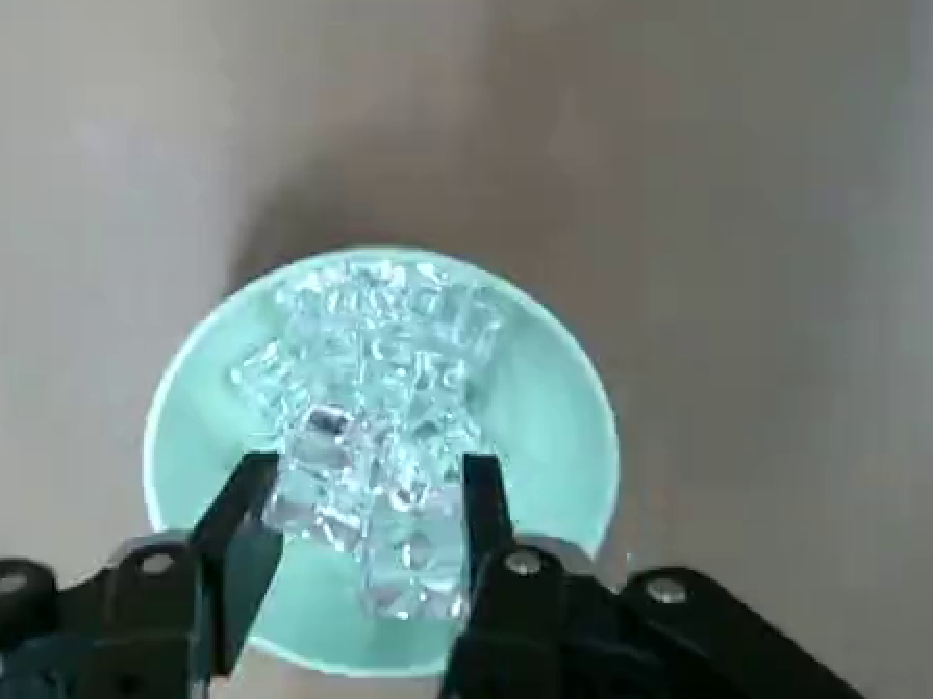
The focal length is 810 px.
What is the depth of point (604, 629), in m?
0.101
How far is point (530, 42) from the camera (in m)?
0.255
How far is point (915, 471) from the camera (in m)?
0.290
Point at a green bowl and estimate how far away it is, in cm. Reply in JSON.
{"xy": [546, 417], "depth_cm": 25.5}
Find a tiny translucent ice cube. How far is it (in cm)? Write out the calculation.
Position in the image: (413, 552)
Opposite edges: (414, 512), (414, 616)
Apparent span = 616 − 512 = 104 px
Actual span ≈ 2.0 cm
Distance = focal length × actual span / apparent span = 810 × 2.0 / 104 = 15.6 cm
